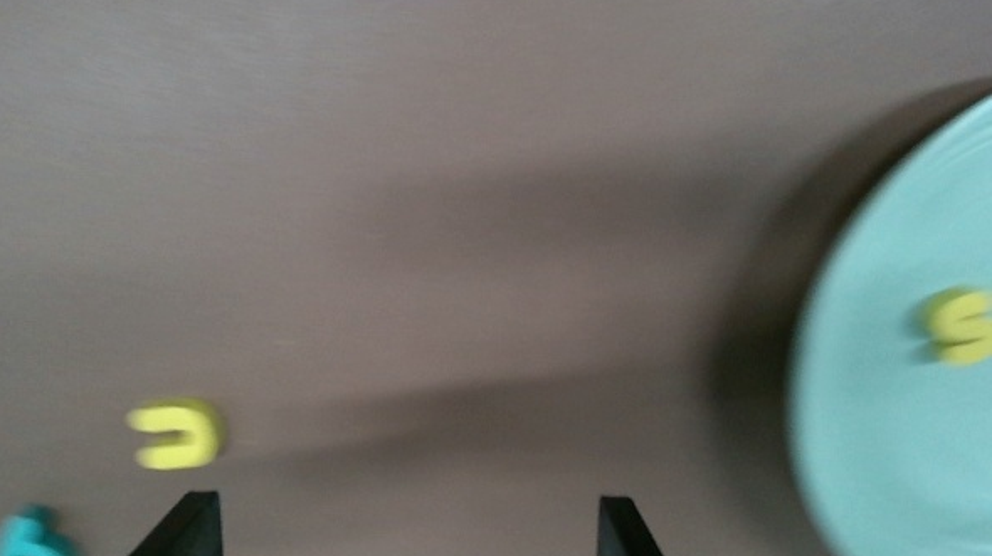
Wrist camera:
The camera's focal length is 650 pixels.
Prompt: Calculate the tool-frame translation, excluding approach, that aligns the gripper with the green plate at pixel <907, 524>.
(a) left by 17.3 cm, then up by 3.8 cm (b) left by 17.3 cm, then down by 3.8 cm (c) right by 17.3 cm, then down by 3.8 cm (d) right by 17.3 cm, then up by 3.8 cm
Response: c

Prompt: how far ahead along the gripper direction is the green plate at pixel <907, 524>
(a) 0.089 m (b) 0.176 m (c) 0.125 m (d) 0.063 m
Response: d

